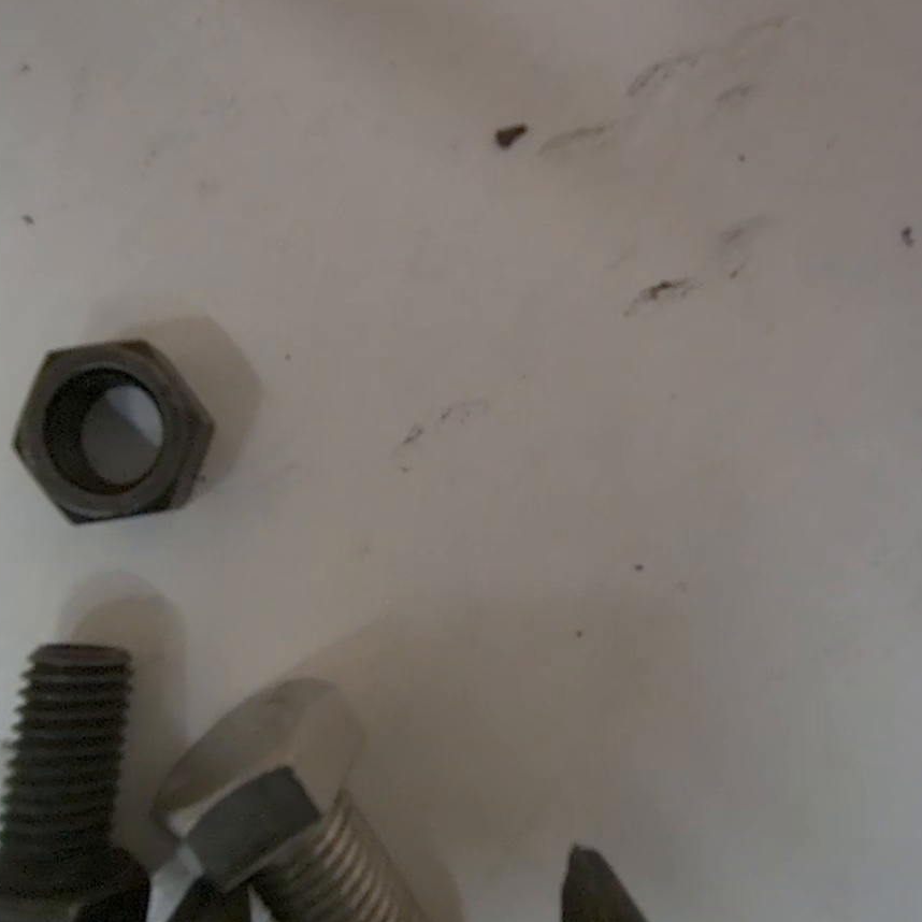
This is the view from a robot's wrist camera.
With the least rotation, the arm should get the black nut @ x=102, y=366 off the edge of the image. Should the camera yaw right or left?
Answer: Right
Which way, right or left, would the black nut @ x=102, y=366 travel in the picture if someone kicked it straight at the silver screw @ x=253, y=801?
Answer: Right
If your eyes travel down the frame, which of the silver screw @ x=253, y=801 or the black nut @ x=102, y=366 is the final one they meet?
Answer: The silver screw
A graduated filter darkens the photo progressively toward its bottom edge. Which of the black nut @ x=102, y=366 or the silver screw @ x=253, y=801 gets darkened more?
Answer: The silver screw
